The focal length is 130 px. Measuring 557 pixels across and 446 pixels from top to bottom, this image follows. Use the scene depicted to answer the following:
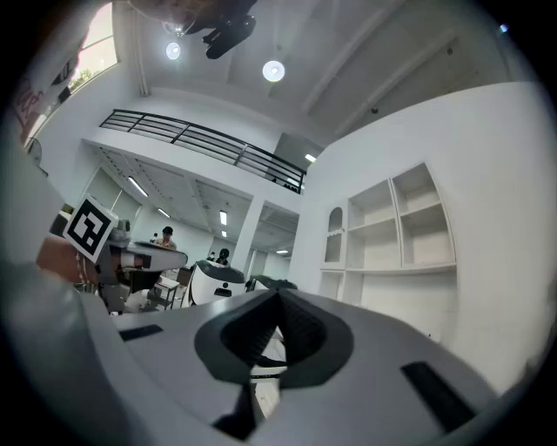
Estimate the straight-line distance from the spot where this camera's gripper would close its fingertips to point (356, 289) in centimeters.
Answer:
110.0

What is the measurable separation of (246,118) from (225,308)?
4.791 meters

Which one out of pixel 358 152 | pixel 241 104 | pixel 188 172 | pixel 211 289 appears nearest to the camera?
pixel 211 289

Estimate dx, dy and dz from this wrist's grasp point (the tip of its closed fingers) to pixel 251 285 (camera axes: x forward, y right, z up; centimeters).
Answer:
(144.2, -37.2, -73.4)

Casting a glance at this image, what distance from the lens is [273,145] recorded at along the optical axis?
3473mm

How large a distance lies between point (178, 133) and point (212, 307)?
3804 mm

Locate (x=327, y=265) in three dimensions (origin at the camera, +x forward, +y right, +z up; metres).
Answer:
(1.074, 0.406, -0.365)

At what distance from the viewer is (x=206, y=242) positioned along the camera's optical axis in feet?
20.348

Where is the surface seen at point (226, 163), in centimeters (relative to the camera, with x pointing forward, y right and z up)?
(232.3, -106.0, 117.2)

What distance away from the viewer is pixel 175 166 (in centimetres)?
190.7

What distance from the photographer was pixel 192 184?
2593 millimetres

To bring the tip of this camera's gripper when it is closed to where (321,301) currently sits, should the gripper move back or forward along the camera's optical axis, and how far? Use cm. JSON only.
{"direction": "back", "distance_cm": 2.4}

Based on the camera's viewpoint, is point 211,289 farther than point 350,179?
No

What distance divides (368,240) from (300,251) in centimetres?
121.3

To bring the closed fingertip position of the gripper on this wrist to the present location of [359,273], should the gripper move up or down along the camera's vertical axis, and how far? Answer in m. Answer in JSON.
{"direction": "down", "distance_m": 0.336}

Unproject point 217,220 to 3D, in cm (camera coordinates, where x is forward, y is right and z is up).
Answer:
(491.6, -254.5, 9.7)

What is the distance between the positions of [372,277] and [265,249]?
574.5 cm

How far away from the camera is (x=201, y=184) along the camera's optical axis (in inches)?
111.14

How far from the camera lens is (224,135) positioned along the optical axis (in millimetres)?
2661

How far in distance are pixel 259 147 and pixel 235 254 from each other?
2820 mm

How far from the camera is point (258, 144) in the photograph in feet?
10.643

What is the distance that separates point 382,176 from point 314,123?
12.158 ft

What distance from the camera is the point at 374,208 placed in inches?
42.47

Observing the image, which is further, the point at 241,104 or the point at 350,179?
the point at 241,104

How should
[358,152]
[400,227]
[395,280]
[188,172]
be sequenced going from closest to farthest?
1. [400,227]
2. [395,280]
3. [358,152]
4. [188,172]

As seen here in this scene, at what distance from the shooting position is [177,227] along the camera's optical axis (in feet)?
18.822

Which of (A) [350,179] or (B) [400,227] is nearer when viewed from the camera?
(B) [400,227]
